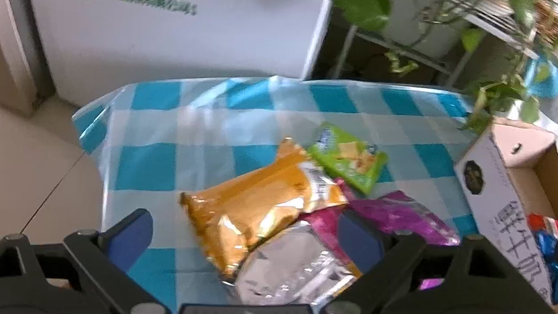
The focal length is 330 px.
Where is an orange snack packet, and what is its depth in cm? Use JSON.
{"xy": [235, 215], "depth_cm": 22.4}
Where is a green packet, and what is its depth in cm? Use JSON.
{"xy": [346, 156], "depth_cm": 32.1}
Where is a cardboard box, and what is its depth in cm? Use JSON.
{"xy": [499, 187], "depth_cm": 25.9}
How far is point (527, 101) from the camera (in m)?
0.41
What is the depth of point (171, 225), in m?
0.26
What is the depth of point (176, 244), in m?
0.25
